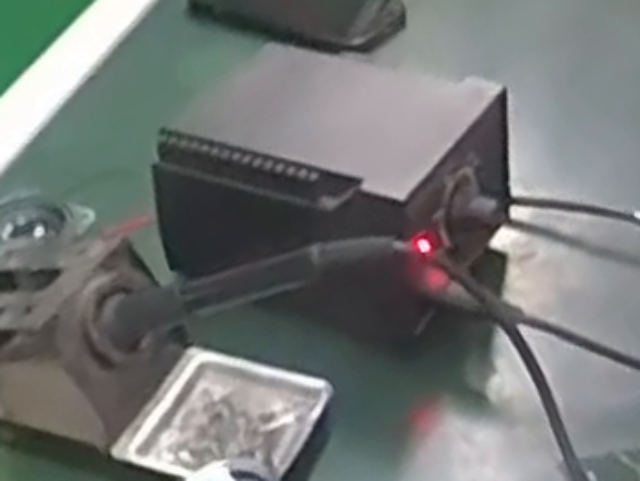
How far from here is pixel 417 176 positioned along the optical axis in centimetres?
54.5

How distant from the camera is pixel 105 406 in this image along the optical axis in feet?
1.694

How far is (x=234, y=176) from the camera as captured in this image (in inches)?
22.83

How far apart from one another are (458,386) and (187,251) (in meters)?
0.145

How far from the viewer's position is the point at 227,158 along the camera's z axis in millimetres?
582

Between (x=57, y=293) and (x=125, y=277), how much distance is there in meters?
0.032

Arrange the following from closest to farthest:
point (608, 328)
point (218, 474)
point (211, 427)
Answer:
1. point (218, 474)
2. point (211, 427)
3. point (608, 328)

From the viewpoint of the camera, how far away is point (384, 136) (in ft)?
1.913

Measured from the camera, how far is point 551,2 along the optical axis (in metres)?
1.033

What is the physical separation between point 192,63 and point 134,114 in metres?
0.066

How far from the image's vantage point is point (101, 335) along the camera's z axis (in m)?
0.512

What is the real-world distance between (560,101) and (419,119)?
0.472 meters

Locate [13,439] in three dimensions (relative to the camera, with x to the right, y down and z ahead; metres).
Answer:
(-0.131, 0.085, 0.546)

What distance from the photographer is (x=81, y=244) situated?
0.545 meters

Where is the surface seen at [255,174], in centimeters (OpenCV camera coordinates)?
(-3.0, -3.0, 57.6)

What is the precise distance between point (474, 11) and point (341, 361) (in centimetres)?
54.6

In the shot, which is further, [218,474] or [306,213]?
[306,213]

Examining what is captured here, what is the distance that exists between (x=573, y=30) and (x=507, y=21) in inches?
2.27

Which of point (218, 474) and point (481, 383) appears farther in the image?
point (481, 383)

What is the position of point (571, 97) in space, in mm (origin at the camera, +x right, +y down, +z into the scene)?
(210, -119, 1026)

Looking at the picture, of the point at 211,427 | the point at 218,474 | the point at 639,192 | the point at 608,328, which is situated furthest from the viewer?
the point at 639,192

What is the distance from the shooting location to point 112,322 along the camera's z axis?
1.689 ft
